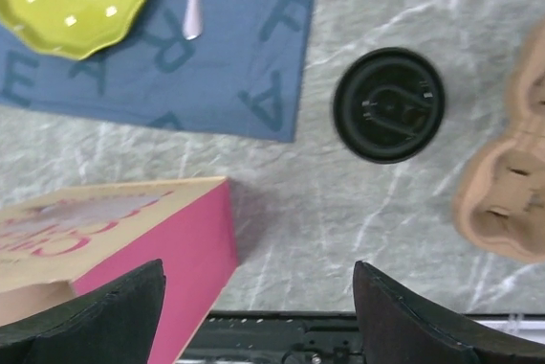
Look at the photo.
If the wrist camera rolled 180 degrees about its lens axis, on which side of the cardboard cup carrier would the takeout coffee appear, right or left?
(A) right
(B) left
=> (A) right
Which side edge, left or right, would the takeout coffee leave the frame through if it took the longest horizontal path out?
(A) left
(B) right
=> (A) left
